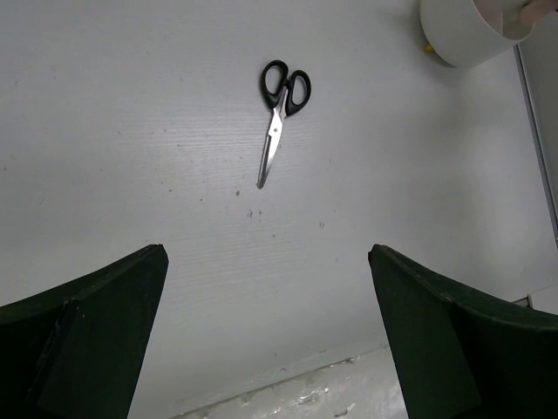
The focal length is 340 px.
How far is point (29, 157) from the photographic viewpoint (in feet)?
0.977

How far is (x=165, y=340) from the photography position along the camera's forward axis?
322mm

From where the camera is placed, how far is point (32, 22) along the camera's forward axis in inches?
12.33

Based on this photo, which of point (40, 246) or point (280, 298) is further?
point (280, 298)

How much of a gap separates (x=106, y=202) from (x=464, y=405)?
1.053ft

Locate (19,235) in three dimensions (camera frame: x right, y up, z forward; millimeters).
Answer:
(-224, -18, 288)

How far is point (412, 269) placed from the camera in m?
0.108

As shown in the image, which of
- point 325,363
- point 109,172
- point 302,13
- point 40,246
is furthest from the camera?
point 302,13

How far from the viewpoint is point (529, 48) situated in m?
0.662

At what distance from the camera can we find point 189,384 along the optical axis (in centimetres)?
32.6

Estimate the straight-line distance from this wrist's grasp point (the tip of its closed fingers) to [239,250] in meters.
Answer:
0.218

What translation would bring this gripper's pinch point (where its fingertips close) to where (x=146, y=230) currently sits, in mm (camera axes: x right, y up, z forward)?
(-125, 0, 179)

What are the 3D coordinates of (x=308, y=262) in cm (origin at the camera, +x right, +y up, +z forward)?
(3.1, -5.5, 39.4)

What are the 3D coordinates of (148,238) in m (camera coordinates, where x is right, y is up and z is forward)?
(-0.128, -0.023, 0.329)

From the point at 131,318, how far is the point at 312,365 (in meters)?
0.307

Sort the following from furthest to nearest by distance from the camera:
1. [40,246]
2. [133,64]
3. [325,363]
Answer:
[325,363] → [133,64] → [40,246]

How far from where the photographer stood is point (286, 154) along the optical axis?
1.315 feet

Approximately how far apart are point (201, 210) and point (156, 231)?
0.049m

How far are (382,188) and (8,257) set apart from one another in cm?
40.7

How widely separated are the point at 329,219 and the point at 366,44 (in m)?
0.261

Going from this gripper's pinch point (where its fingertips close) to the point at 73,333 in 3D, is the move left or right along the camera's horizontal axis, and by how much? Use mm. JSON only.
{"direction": "left", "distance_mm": 46}

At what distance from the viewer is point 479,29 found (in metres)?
0.446

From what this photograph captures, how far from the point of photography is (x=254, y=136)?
388mm

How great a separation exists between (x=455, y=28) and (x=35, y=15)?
0.495 metres

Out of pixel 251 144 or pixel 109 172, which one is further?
pixel 251 144

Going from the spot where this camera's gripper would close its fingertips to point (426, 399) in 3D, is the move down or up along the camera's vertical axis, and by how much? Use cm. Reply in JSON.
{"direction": "down", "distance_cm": 3.6}

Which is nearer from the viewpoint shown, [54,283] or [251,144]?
[54,283]
